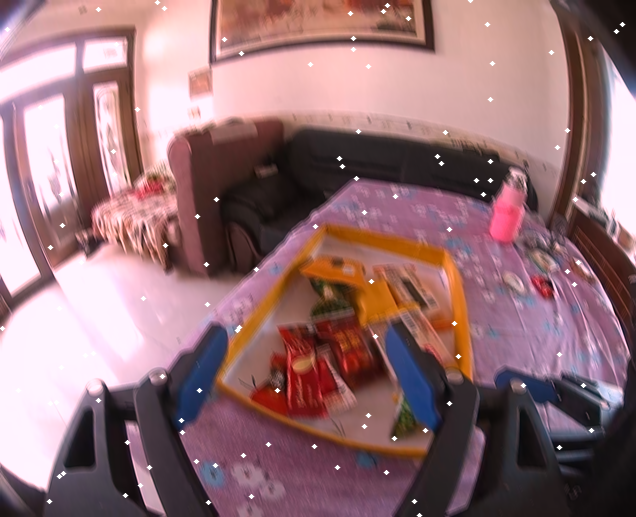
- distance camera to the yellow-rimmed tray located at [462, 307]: 26.3 centimeters
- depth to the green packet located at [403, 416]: 16.5 centimeters
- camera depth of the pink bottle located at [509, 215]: 42.9 centimeters
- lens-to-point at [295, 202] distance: 157.7 centimeters
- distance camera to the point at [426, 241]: 43.8 centimeters
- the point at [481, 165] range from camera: 123.8 centimeters
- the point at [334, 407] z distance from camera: 19.4 centimeters
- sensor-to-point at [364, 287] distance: 28.9 centimeters
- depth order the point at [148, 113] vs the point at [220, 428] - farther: The point at [148, 113]
